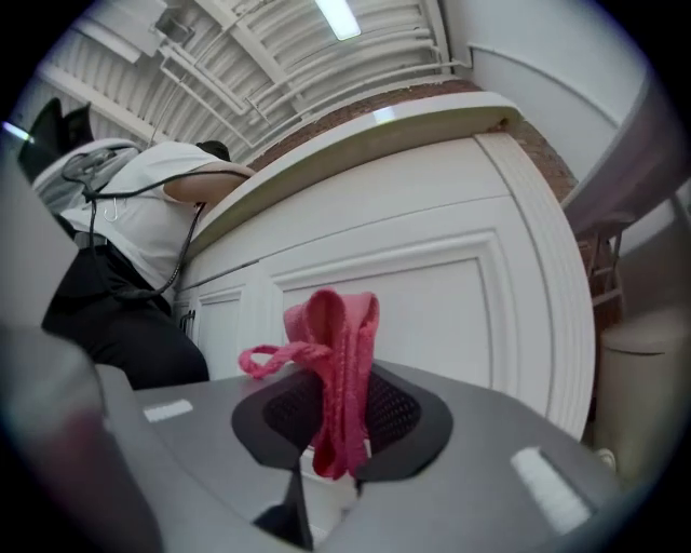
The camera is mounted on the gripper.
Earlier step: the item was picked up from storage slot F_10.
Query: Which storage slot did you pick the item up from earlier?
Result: I picked the item up from storage slot F_10.
Query: Which sits closer to the camera, pixel (351, 208) or the cloth seen at (336, 356), in this frame?
Result: cloth seen at (336, 356)
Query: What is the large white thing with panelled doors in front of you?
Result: A cabinet
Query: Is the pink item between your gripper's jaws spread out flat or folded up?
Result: Folded up
Query: how far apart the cloth seen at (336, 356) and pixel (351, 208)
Answer in centimetres.
Result: 14.0
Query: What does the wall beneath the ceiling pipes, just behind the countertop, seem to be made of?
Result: Brick
